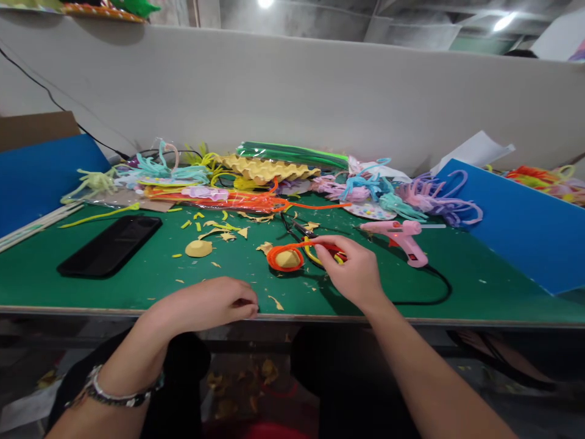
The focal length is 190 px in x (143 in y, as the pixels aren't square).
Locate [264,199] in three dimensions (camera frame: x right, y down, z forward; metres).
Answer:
(-0.062, -0.058, 0.413)

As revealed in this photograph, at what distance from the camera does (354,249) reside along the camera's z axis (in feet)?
0.788

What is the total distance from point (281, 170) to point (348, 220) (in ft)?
0.760

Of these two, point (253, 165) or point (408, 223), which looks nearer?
point (408, 223)

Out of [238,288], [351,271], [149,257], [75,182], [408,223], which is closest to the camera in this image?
[238,288]

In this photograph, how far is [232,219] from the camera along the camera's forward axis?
16.24 inches

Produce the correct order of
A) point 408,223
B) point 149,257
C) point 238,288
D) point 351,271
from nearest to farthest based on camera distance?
point 238,288 → point 351,271 → point 149,257 → point 408,223

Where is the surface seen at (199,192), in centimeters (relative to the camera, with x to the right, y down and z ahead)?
(-22.0, -8.5, 42.9)

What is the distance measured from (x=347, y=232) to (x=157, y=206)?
43.3cm

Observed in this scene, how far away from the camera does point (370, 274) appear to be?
23.2 cm

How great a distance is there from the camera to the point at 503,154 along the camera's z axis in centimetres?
50.2

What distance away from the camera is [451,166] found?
0.575 metres

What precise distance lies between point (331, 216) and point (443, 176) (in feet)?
1.261

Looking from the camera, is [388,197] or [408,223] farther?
[388,197]

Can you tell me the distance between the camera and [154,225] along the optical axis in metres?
0.351

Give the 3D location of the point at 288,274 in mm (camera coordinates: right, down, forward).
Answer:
(-8, 118, 312)

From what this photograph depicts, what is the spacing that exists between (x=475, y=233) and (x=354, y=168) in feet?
1.130

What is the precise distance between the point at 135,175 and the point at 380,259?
64.2cm

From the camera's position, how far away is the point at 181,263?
296 millimetres

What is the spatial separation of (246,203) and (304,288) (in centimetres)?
25.7

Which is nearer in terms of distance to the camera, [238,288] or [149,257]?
[238,288]

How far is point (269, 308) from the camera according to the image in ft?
0.850

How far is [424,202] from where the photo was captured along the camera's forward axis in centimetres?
50.3
